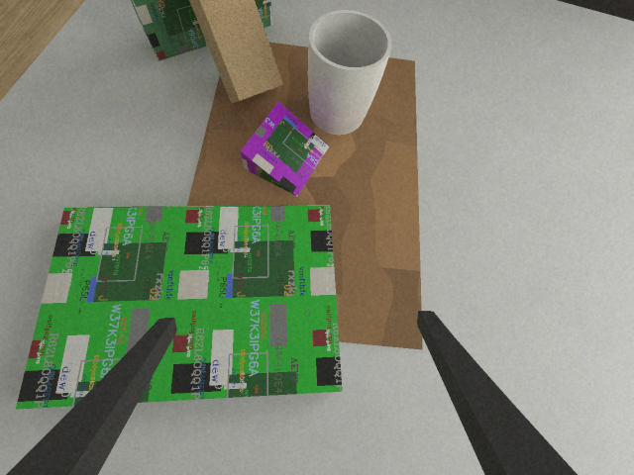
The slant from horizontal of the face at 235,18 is 42°.
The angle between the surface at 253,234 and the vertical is 90°.
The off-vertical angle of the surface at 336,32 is 1°.
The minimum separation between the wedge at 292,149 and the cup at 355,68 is 0.5 in.
